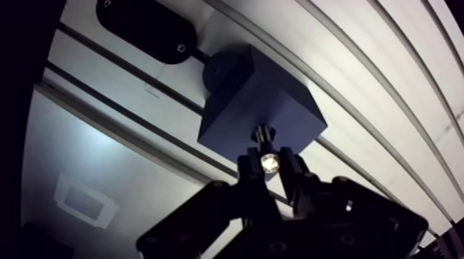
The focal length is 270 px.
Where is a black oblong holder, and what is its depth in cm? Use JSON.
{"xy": [145, 32], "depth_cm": 21.6}
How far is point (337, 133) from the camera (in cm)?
28.4
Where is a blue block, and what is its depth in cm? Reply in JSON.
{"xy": [262, 103], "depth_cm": 18.9}
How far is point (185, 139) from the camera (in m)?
0.295
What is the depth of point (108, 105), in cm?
27.4
